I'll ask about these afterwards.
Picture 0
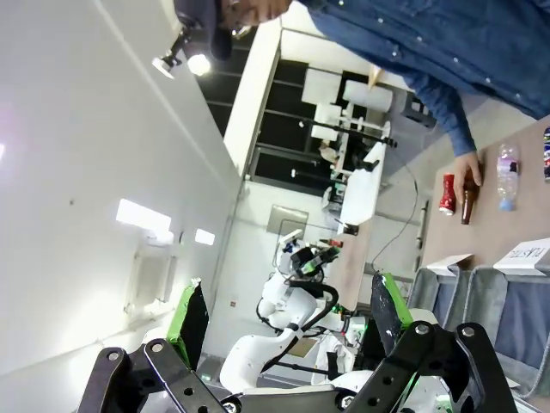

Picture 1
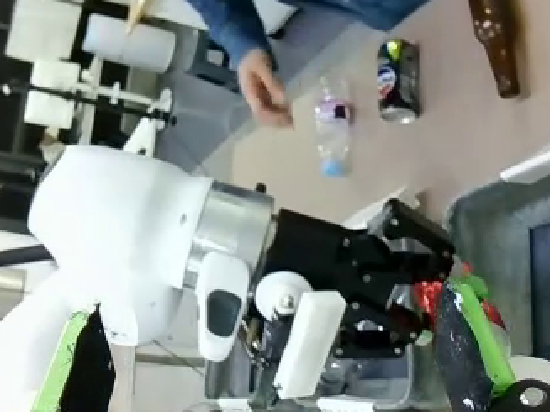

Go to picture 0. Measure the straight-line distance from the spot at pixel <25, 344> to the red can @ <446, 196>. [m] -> It's about 2.10 m.
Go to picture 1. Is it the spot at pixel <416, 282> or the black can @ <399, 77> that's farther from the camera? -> The black can @ <399, 77> is further away.
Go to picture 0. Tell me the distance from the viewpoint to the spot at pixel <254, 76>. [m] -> It's roughly 6.10 m from the lens.
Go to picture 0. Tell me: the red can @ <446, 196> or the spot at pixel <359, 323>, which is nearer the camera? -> The nearer one is the red can @ <446, 196>.
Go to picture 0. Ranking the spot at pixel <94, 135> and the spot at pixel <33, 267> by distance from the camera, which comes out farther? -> That would be the spot at pixel <94, 135>.
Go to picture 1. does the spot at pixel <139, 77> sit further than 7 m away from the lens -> no
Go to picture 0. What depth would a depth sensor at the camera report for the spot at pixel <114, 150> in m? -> Depth: 1.90 m.
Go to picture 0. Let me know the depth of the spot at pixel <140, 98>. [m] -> About 2.03 m.
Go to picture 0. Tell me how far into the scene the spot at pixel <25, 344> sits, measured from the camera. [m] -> Its depth is about 1.23 m.
